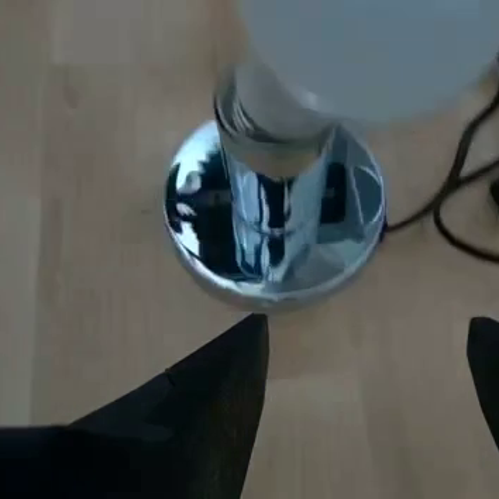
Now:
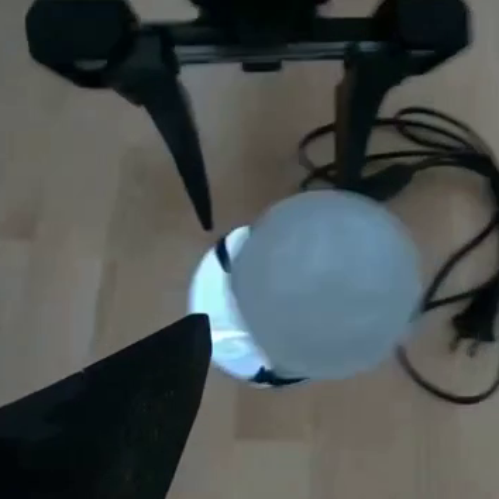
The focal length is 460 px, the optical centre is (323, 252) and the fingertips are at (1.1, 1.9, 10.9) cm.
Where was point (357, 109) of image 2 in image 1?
out of view
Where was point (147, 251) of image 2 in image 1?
[100, 175]
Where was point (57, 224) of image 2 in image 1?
out of view
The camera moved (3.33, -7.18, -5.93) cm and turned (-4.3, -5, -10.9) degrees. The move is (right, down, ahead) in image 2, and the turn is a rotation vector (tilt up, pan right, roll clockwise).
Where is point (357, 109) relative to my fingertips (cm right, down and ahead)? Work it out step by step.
In image 1: out of view, so can't triangulate
Depth: about 21.5 cm
Right of the camera = (x - centre x) * depth / focal length = (357 - 323) * 21.5 / 460 = 1.6 cm
Down from the camera = (y - centre y) * depth / focal length = (109 - 252) * 21.5 / 460 = -6.7 cm
Offset = (right, down, depth) - fingertips = (1.6, -6.7, 21.5) - (1.1, 1.9, 10.9) = (0.5, -8.6, 10.6) cm
Between the fingers? no
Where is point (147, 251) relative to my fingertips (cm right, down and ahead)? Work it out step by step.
In image 1: (100, 175)
Lens distortion: small
With the camera's turn undone = (100, 175) rotated by (4.3, 5, 10.9) degrees = (165, 106)
Parallax in y = 106 - 251 = -145 px
Pixels from centre = 106 - 252 = -146 px
Depth = (focal length * move down - pixels from centre * move ahead) / parallax = (460 * (-7.18) - (-146) * (-5.93)) / (-145) = (-3302.8 - 865.78) / (-145) = -4168.58 / (-145) = 28.7 cm
Right of the camera = (x - centre x) * depth / focal length = (147 - 323) * 28.7 / 460 = -11.0 cm
Down from the camera = (y - centre y) * depth / focal length = (251 - 252) * 28.7 / 460 = -0.1 cm
Offset = (right, down, depth) - fingertips = (-11.0, -0.1, 28.7) - (1.1, 1.9, 10.9) = (-12.1, -2.0, 17.8) cm
Between the fingers? no
